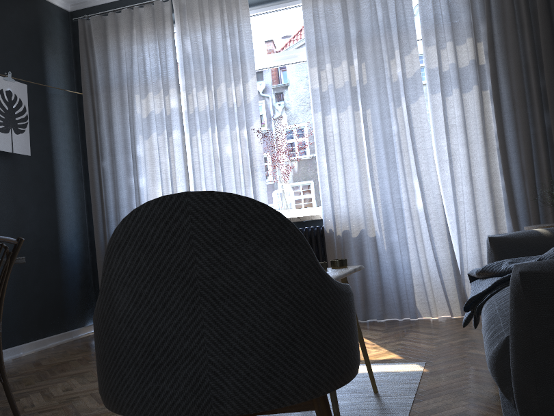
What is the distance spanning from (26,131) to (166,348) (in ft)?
13.2

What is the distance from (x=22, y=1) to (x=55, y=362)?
295 centimetres

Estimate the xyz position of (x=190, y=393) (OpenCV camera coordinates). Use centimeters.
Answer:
(-17, 37, 122)

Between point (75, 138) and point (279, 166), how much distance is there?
1.95m

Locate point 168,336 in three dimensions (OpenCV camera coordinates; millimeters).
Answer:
(-219, 259, 1230)

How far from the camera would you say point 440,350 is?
10.7 feet

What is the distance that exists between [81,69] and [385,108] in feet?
8.87

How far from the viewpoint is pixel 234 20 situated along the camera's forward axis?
495 cm

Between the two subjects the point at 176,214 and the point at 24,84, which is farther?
the point at 24,84

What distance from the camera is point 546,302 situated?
119cm

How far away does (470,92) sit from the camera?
14.2 ft

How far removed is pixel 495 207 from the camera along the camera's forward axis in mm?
4256

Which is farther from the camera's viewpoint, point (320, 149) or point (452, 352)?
point (320, 149)

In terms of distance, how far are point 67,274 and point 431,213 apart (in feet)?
10.1

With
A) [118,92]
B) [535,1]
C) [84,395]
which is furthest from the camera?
[118,92]

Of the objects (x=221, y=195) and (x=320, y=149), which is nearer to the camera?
(x=221, y=195)

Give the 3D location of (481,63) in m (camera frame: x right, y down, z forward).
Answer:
(1.45, -1.03, 4.29)

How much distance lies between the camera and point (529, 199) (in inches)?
165

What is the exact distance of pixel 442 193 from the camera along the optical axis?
4399 millimetres

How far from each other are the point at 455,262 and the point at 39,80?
3.68m

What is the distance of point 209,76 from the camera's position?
195 inches

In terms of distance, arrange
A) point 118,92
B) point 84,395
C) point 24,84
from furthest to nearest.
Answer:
point 118,92, point 24,84, point 84,395

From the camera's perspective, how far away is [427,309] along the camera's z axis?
4.37 metres
